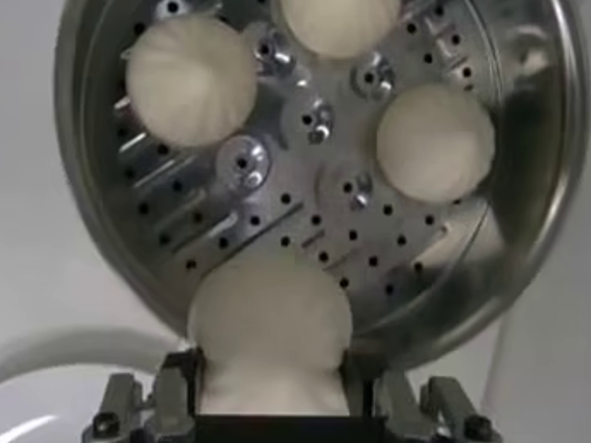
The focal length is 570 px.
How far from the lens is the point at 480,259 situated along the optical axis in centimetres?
38.3

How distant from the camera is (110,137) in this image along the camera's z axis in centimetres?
33.2

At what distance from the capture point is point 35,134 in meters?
0.459

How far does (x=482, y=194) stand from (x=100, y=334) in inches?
12.76

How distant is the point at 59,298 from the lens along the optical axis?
463 millimetres

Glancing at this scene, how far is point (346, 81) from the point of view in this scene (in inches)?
14.86

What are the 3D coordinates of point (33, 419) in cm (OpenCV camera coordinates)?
(-21.5, 16.2, 44.3)

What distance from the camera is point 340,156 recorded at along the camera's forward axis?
37.7 centimetres

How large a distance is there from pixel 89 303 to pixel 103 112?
204mm

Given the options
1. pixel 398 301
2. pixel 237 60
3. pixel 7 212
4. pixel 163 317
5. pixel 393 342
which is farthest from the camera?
pixel 7 212

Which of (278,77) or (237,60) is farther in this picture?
(278,77)

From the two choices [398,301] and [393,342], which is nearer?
[393,342]

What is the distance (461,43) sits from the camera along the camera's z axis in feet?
1.315

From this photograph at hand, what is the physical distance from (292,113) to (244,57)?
53 millimetres

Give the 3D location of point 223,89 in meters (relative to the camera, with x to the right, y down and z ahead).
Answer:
(-0.041, -0.074, 0.317)

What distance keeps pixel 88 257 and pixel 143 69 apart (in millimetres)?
216

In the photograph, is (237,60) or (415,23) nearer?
(237,60)

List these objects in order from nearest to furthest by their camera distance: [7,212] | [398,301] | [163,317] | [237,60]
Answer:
[163,317] < [237,60] < [398,301] < [7,212]

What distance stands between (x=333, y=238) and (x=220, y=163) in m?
0.089

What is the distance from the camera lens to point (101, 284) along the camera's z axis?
0.473 m

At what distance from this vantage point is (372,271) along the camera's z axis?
1.262ft

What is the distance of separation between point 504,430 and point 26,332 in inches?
18.12

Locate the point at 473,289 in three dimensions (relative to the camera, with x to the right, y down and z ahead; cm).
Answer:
(10.9, 4.2, 35.9)
